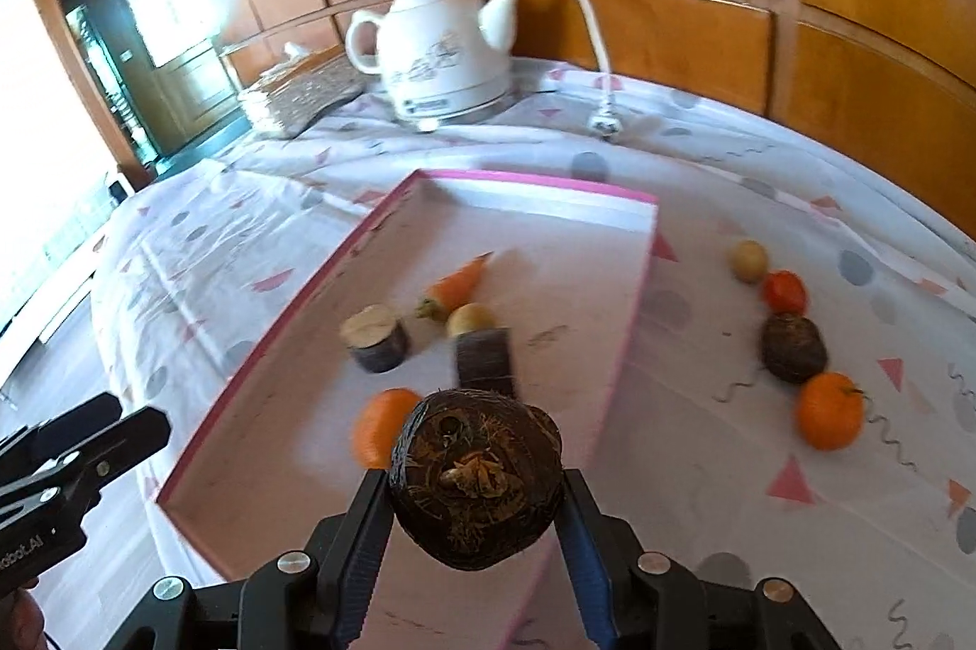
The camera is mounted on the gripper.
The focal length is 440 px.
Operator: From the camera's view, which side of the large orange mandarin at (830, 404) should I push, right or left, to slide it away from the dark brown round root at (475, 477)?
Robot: Left
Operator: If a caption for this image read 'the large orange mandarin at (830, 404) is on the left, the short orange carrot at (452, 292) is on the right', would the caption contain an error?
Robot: Yes
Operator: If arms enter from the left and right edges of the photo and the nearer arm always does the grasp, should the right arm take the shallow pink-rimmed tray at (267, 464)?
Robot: No
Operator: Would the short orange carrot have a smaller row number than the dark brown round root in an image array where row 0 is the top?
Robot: Yes
